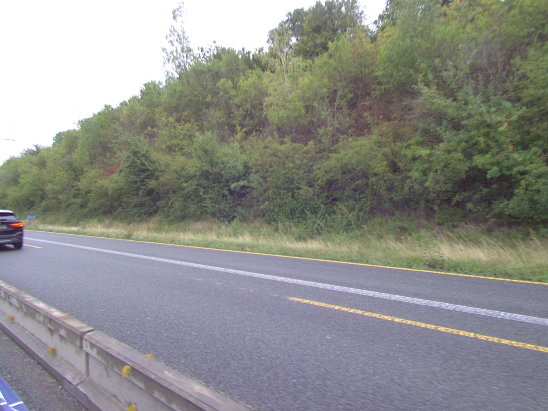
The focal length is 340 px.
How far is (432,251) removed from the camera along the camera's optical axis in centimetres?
956

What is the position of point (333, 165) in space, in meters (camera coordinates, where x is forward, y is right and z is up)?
(13.48, 2.32, 1.51)

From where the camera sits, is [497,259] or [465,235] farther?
[465,235]

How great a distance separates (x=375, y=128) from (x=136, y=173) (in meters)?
15.6

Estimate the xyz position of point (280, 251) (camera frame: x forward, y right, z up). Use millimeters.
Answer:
(11220, 203, -1467)

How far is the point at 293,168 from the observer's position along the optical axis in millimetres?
15057

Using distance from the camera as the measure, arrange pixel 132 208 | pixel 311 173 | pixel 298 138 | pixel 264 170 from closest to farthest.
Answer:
pixel 311 173, pixel 264 170, pixel 298 138, pixel 132 208

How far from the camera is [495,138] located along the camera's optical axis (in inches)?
437

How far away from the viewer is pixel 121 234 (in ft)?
63.6

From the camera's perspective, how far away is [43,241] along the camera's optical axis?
11360 millimetres

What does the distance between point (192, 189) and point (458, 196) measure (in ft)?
41.9

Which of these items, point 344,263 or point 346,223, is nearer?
point 344,263

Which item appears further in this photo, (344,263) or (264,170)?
(264,170)

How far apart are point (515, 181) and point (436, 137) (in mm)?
3455

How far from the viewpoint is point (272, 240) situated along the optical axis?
1339 centimetres

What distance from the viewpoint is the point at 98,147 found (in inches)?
1531

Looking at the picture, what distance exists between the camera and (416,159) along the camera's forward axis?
12984mm

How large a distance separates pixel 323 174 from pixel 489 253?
21.2 ft

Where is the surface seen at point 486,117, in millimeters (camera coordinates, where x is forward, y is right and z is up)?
(10641, 6443, 2579)

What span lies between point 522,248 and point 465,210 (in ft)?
8.16

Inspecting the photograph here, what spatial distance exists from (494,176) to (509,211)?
76.7 inches

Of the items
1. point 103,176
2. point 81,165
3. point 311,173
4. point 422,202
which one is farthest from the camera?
point 81,165

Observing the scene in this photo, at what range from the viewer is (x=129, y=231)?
21.7 m
